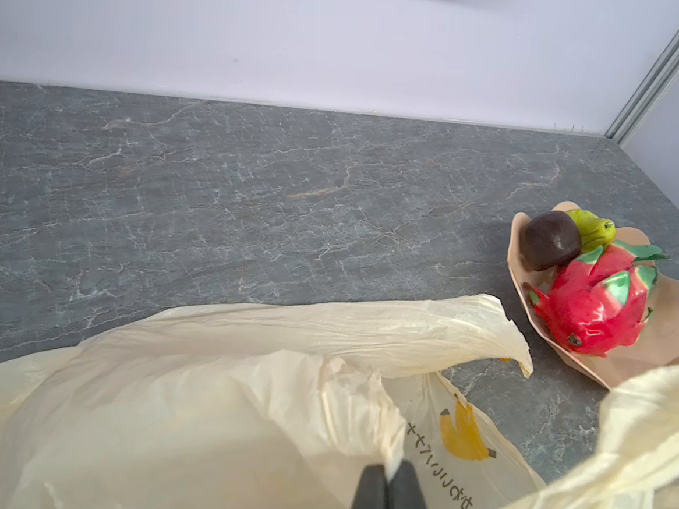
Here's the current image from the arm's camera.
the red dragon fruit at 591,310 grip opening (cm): 11.7
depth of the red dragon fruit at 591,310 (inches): 14.5
